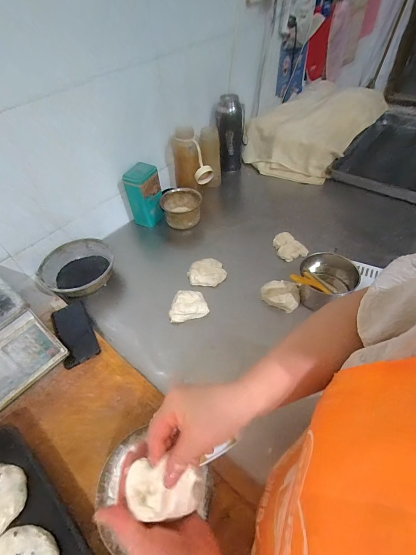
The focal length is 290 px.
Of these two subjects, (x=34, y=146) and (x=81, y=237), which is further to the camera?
(x=81, y=237)

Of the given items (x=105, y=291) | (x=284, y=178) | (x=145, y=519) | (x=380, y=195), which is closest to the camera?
(x=145, y=519)

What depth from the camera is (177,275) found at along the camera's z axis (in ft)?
2.95

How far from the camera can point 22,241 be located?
2.368 feet

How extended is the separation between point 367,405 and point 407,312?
0.10m

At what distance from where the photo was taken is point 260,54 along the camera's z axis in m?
0.84

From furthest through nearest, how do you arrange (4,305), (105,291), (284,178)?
1. (284,178)
2. (105,291)
3. (4,305)

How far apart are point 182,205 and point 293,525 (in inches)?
32.79

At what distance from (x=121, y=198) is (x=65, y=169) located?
182 millimetres

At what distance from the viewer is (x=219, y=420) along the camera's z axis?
290mm

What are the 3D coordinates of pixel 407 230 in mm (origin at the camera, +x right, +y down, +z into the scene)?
(584, -136, 846)

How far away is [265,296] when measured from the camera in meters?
0.71

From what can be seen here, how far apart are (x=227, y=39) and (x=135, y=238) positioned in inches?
24.16

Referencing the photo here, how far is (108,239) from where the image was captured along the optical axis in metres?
0.91

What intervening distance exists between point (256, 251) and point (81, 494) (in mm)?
664

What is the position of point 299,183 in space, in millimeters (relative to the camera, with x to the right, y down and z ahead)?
(303, -312, 957)

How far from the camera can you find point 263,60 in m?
0.86

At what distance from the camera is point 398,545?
6.19 inches

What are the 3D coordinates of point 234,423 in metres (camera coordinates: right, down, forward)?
(0.027, 0.146, 0.290)

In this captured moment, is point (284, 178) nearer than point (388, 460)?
No

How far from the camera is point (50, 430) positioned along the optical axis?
1.701 feet

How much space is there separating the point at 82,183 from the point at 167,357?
1.665ft

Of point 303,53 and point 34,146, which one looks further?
point 303,53
